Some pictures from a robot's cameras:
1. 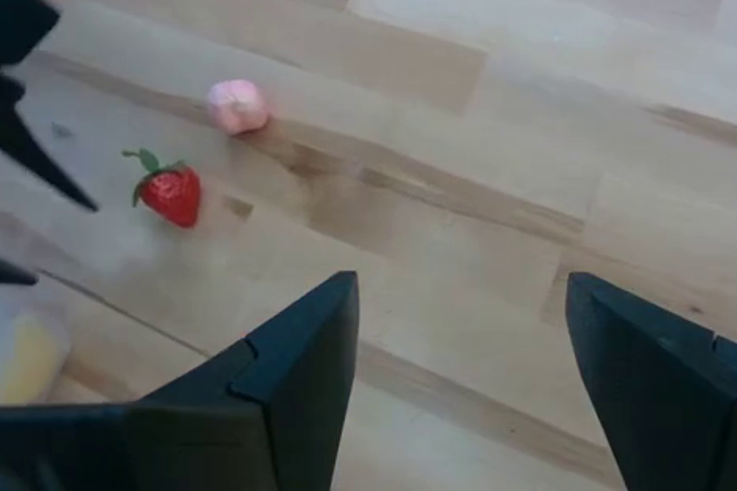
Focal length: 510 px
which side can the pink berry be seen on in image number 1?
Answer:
left
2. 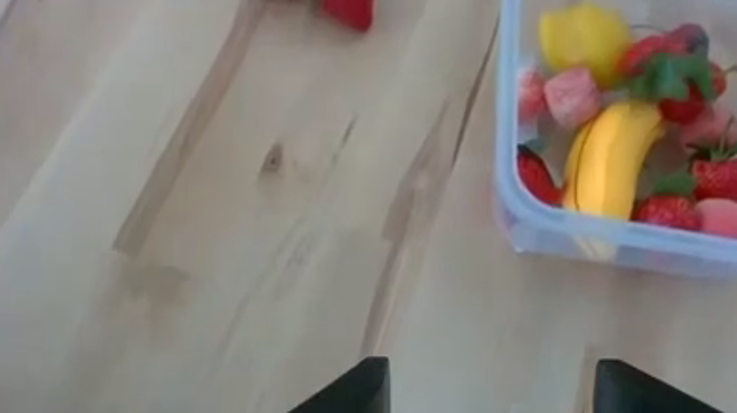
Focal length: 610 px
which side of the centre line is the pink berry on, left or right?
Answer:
right
